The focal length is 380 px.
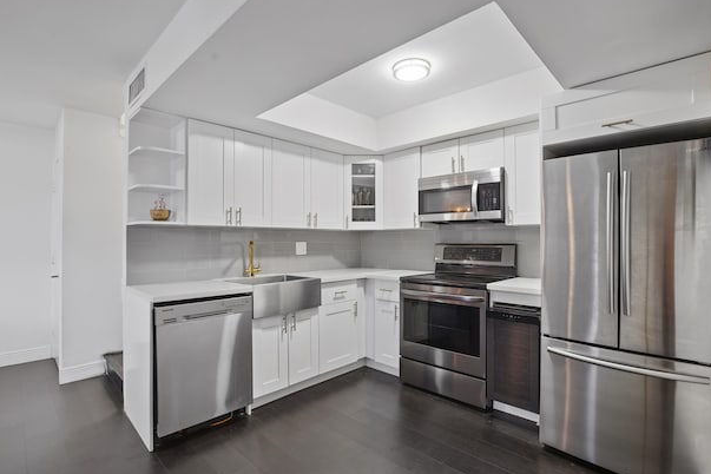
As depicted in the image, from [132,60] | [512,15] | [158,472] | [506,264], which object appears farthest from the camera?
[506,264]

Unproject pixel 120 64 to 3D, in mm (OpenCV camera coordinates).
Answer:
(-1626, -1197, 2635)

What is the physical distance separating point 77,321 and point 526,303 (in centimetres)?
378

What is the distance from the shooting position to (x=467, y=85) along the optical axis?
301 cm

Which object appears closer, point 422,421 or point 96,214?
point 422,421

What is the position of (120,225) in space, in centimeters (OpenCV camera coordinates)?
(-227, -11, 367)

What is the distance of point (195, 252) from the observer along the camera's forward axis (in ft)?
10.6

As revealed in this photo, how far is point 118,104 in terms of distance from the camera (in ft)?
11.0

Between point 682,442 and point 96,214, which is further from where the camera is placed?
point 96,214

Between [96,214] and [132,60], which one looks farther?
[96,214]

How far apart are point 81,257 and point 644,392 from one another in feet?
14.0

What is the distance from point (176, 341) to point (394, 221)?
226cm

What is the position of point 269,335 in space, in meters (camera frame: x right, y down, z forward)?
(-0.65, 0.74, 2.85)

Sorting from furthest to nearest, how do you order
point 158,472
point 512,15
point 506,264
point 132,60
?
point 506,264, point 132,60, point 158,472, point 512,15

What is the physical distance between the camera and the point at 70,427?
253cm

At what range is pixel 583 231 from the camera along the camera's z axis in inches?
83.0

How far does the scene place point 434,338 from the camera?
306cm

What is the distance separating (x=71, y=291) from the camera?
11.1ft

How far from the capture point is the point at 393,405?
287 cm

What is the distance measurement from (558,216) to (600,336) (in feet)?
2.28

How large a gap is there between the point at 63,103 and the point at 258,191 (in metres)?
1.85

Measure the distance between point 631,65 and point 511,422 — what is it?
2.28 metres

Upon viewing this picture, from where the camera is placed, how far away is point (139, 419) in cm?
240
